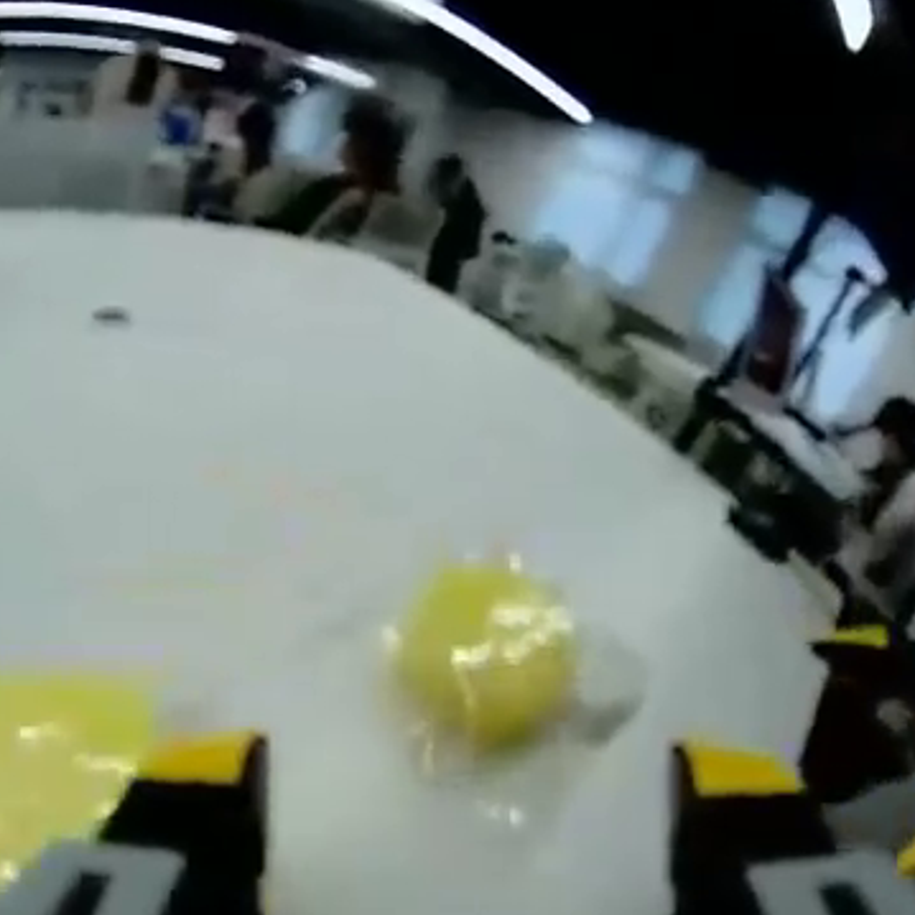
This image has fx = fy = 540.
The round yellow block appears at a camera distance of 19.9 centimetres.
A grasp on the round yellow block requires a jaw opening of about 7.6 centimetres.
